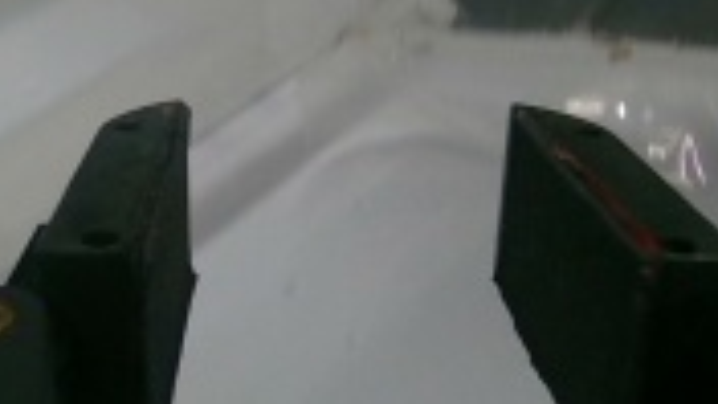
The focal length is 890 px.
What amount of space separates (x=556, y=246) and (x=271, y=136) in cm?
19.4

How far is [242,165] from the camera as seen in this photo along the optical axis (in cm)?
26.8

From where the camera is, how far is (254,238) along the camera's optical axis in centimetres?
24.9

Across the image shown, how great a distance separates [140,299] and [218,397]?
0.494ft

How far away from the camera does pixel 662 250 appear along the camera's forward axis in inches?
2.94

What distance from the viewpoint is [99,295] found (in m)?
0.071

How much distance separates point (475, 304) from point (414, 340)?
2.0cm

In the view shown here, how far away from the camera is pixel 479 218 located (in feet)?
0.848

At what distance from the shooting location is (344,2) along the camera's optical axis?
0.951 feet

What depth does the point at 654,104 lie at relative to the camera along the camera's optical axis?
0.962ft

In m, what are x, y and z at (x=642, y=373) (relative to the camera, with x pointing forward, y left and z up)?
(0.077, -0.023, -0.014)

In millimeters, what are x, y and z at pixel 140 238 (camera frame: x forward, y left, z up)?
(73, 18, -3)

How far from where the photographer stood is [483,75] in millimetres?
299

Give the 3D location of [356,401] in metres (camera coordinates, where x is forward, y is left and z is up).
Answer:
(0.218, 0.001, -0.048)

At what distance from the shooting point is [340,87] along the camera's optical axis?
0.292m

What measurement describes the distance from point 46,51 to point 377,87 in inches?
4.60
